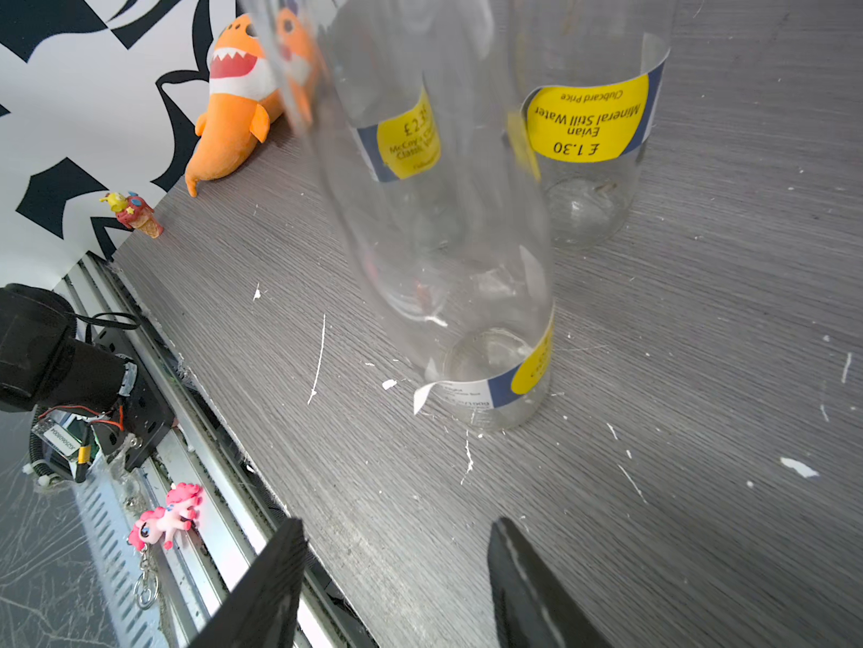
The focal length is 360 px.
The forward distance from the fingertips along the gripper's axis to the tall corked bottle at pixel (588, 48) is 12 centimeters.
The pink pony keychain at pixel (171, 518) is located 28 centimeters from the end effector's fingertips.
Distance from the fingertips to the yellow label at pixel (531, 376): 10 centimeters.
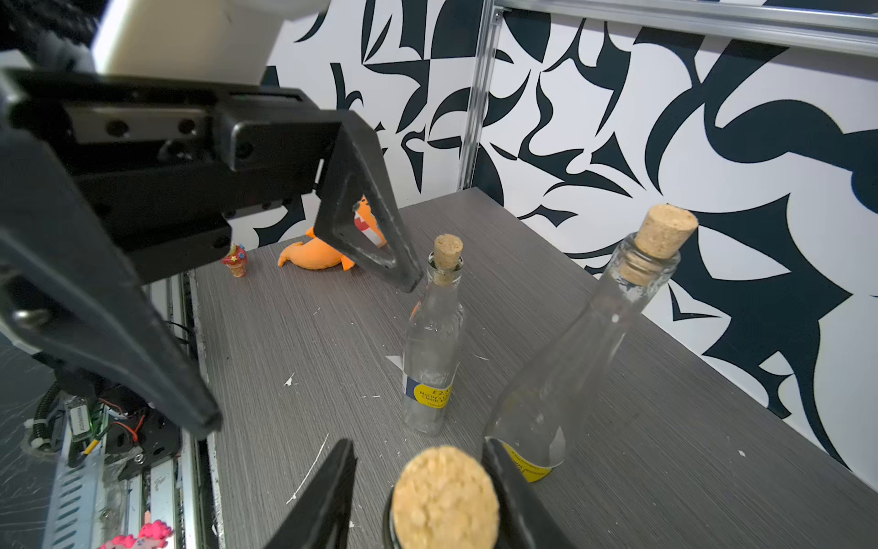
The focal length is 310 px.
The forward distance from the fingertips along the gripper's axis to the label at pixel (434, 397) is 17 centimeters.
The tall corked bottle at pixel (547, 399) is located 17 centimeters from the end effector's fingertips.
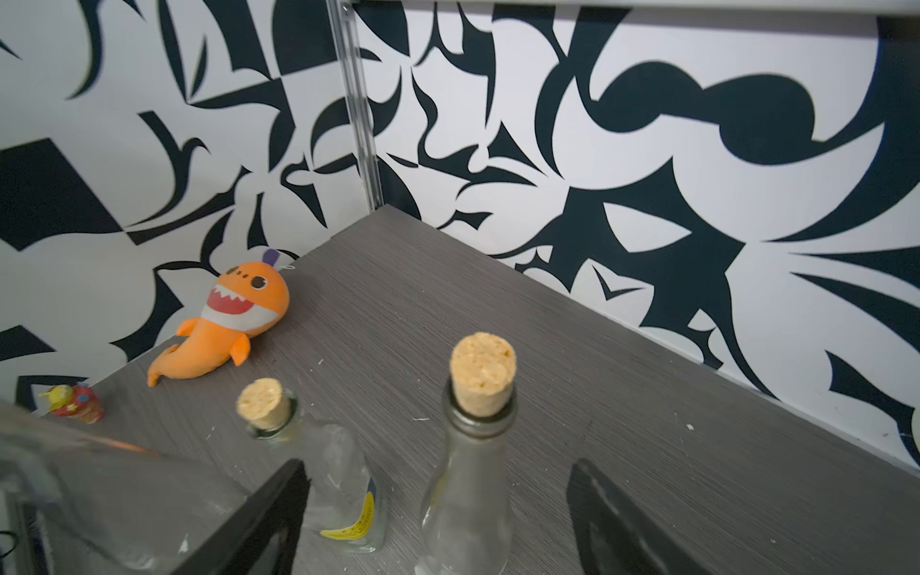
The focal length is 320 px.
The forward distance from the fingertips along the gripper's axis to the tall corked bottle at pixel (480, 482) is 2 centimeters.
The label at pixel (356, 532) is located 23 centimeters from the end effector's fingertips.
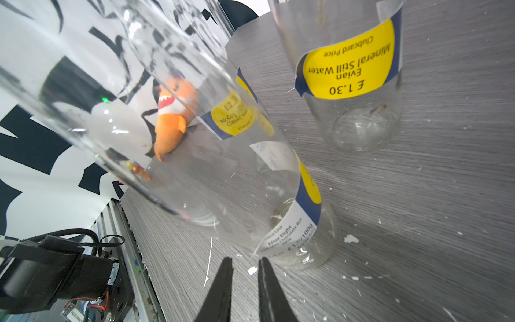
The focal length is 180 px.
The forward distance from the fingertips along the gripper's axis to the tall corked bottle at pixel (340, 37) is 5 centimeters.
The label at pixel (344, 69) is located 12 centimeters from the end effector's fingertips.
